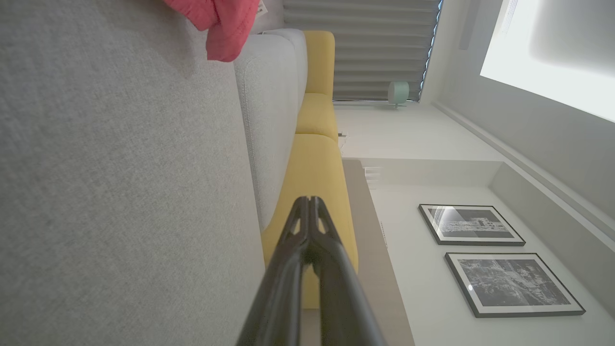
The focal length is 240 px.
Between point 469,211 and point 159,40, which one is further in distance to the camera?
point 469,211

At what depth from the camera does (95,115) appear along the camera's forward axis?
0.13 metres

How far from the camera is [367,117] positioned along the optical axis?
118.21 inches

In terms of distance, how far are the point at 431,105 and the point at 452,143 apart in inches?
59.57

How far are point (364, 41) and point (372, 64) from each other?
33.1 cm

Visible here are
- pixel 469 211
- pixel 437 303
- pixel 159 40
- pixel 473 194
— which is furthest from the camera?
pixel 473 194

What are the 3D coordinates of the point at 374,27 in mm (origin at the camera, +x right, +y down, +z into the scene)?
(916, -2126, 3146)

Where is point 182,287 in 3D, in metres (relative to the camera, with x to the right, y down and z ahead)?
(-0.115, 0.097, 0.214)

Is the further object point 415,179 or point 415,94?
point 415,94

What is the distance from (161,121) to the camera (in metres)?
0.18

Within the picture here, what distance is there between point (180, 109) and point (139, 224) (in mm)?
104

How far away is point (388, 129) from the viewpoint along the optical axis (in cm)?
266.2

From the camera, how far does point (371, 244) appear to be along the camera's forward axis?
49.99 inches

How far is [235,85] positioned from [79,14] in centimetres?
26.5

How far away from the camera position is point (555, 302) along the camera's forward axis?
1.22m

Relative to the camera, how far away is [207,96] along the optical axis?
257mm

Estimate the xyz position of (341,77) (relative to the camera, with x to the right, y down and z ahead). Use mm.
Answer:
(512, -1592, 3512)

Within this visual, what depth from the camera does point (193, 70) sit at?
0.748 feet

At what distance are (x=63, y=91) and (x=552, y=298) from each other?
200.6 cm

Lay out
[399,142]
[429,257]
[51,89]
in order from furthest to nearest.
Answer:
[399,142] > [429,257] > [51,89]

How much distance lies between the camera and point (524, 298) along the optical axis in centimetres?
124.7

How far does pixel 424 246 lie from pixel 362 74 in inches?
109.90

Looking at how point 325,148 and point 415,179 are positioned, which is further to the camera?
point 415,179
